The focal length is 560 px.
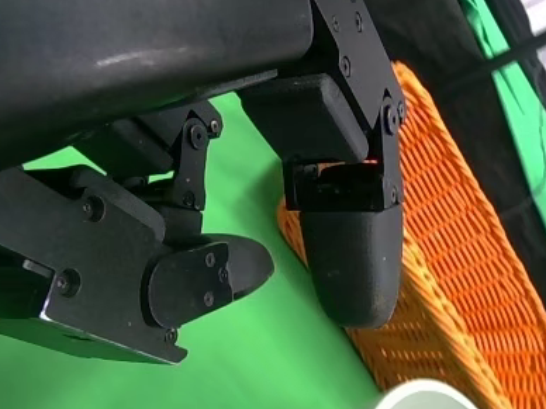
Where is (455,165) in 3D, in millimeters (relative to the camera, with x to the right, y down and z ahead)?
(149, -32, 440)

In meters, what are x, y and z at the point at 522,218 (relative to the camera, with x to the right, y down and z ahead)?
(0.407, 0.023, 0.865)

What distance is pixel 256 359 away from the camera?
0.965ft

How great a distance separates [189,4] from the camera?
0.224ft

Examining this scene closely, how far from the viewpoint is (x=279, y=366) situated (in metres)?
0.306

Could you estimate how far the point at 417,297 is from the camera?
301 millimetres

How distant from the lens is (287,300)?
334 mm

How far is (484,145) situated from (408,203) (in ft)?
1.508

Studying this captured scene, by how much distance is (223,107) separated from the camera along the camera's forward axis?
0.357 metres

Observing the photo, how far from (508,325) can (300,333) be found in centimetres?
23.8

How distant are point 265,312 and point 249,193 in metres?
0.076

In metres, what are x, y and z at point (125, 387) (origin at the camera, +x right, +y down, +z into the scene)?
(-0.059, 0.075, 0.230)

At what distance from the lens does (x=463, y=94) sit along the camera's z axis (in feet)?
2.733

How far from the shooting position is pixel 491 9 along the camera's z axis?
0.983 metres

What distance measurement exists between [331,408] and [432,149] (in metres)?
0.222

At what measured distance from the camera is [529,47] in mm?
748

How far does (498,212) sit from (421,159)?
1.652ft

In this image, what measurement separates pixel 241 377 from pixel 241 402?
0.49 inches
